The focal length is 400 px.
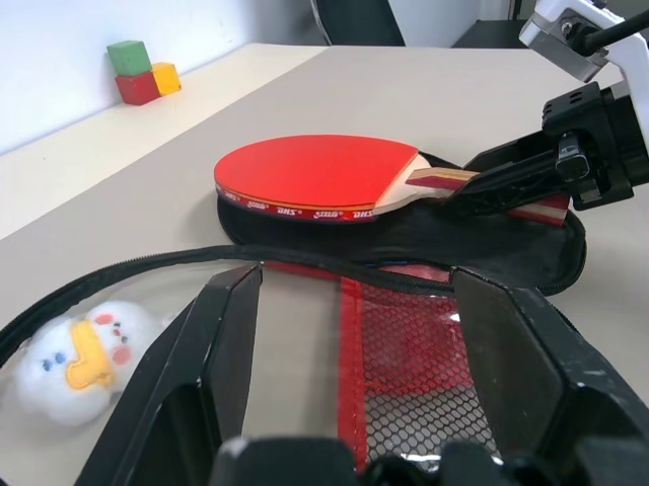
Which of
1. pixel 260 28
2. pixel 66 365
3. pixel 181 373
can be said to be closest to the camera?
pixel 181 373

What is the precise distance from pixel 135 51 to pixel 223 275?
68.8 centimetres

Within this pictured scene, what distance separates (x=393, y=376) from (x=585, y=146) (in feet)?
0.504

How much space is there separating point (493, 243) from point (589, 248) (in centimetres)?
7.5

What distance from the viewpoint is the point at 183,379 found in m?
0.061

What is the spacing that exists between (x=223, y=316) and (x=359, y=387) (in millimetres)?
122

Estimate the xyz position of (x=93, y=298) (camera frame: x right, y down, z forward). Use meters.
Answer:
(-0.143, 0.033, 0.249)

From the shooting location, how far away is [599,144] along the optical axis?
0.662 ft

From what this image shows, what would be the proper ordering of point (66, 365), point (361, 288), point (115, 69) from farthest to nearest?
1. point (115, 69)
2. point (361, 288)
3. point (66, 365)

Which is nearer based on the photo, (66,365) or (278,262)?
(66,365)

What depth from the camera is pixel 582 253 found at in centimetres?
23.4

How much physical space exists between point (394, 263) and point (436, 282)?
3.3 centimetres

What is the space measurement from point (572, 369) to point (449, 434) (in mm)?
106

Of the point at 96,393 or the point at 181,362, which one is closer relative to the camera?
the point at 181,362

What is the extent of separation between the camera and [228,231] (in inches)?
11.31

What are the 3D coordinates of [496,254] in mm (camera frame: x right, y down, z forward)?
(102, 6, 240)

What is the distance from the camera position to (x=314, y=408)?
7.26 inches

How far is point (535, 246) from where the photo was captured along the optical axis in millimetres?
241

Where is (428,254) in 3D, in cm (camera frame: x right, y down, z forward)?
(6.2, 0.6, 24.4)

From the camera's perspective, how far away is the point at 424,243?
254 mm

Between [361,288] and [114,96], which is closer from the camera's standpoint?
[361,288]

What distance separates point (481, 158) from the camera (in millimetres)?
278

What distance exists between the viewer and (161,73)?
666 millimetres
